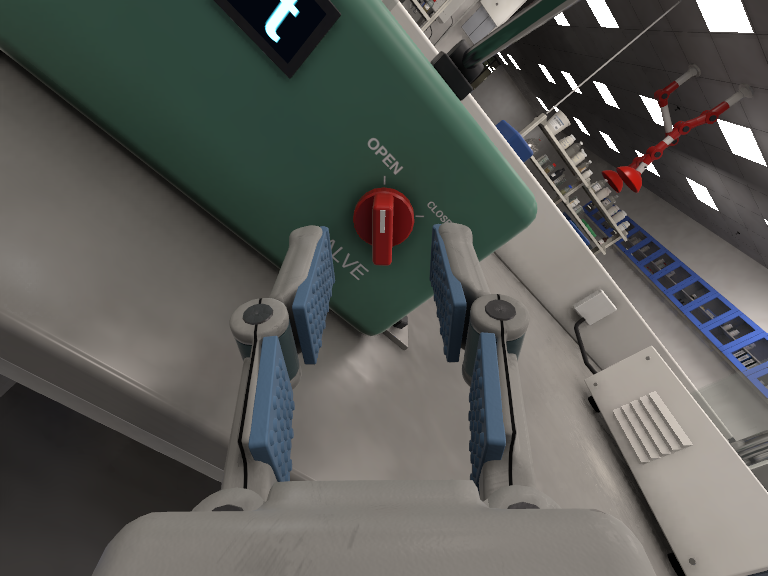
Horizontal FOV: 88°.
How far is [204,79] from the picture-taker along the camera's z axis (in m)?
0.167

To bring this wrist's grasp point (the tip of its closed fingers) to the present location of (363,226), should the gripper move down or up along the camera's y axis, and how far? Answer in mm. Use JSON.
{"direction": "up", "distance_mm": 26}

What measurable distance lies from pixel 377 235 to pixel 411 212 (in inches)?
0.96

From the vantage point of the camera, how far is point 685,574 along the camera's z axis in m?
0.439

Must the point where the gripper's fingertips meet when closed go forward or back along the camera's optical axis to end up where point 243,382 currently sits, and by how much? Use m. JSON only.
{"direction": "back", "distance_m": 0.041}

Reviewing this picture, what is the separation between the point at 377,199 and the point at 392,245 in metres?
0.030

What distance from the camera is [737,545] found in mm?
424

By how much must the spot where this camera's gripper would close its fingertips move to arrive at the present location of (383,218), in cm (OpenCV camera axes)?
(0.1, -2.6, 3.5)

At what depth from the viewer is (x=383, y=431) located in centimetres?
21.2

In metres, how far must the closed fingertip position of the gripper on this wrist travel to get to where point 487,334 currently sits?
0.050

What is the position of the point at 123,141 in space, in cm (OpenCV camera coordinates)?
(-12.1, -6.8, 18.4)

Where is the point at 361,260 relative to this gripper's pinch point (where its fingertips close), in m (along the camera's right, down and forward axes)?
(-0.011, -0.011, 0.078)

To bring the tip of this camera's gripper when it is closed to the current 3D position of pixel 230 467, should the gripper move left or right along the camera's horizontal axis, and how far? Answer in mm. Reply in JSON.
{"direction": "left", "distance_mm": 30}

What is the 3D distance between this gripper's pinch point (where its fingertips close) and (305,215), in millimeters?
82

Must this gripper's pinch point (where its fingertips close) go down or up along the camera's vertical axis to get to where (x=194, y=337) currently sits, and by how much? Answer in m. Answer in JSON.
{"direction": "down", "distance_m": 0.024}

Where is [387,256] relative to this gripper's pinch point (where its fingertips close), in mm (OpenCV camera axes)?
(3, -10, 46)

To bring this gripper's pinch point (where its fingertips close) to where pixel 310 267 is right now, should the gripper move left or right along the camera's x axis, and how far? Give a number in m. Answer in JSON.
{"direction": "left", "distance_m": 0.021}

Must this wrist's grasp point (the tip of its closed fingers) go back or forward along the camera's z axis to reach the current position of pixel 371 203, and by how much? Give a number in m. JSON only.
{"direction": "forward", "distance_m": 0.051}

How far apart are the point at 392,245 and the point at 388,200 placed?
0.030m

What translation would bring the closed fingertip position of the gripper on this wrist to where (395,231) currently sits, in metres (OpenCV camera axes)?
(0.007, -0.024, 0.059)
